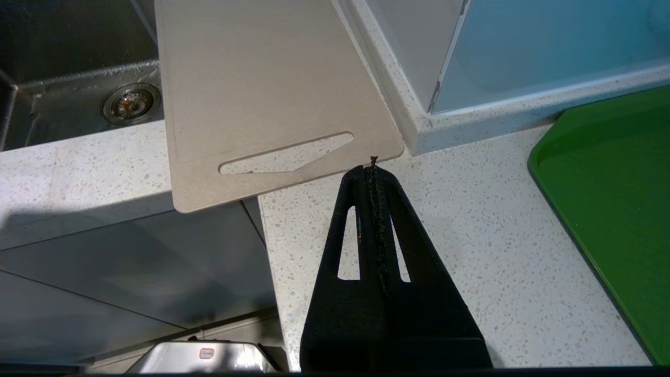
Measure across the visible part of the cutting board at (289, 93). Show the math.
True size ≈ 25.5 cm
Endpoints: (164, 107), (377, 84)
Size in pixels = √((377 − 164)² + (107 − 84)²) = 214 px
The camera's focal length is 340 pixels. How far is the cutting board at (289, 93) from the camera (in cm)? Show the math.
Depth = focal length × true size ÷ size in pixels = 340 × 25.5 ÷ 214 = 40.5 cm
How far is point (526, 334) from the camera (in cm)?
27.7
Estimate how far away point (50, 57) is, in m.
0.67
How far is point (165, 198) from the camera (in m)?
0.35
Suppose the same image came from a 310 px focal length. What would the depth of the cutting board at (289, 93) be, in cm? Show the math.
Depth = focal length × true size ÷ size in pixels = 310 × 25.5 ÷ 214 = 36.9 cm
